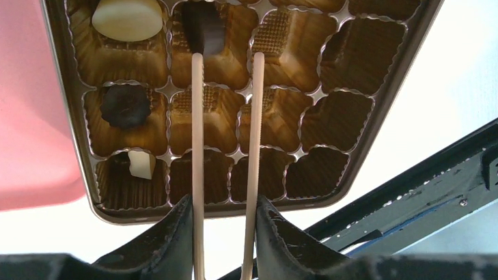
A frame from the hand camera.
(1) What's the straight-line gap from fingertip to the dark round chocolate at [125, 108]?
Solution: The gap is 8.3 cm.
(2) What's the straight-line gap from fingertip to the pink tray at [8, 163]?
Solution: The gap is 16.8 cm.
